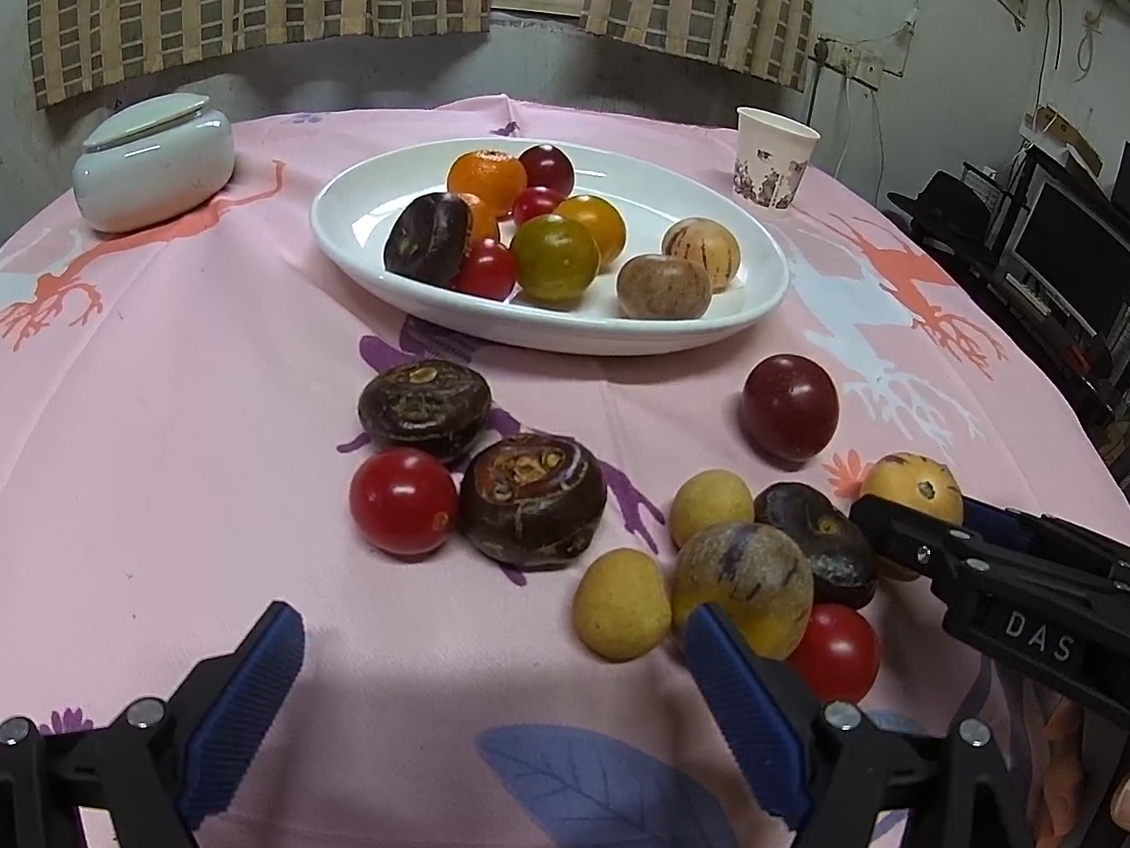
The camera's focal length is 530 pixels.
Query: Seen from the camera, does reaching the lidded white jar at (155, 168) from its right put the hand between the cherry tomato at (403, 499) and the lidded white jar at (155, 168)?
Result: yes
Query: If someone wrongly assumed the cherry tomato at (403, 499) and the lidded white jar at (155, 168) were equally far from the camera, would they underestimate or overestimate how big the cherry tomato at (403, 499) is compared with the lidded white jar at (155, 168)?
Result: overestimate
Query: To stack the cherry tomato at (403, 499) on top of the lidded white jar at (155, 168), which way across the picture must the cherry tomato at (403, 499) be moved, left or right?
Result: left
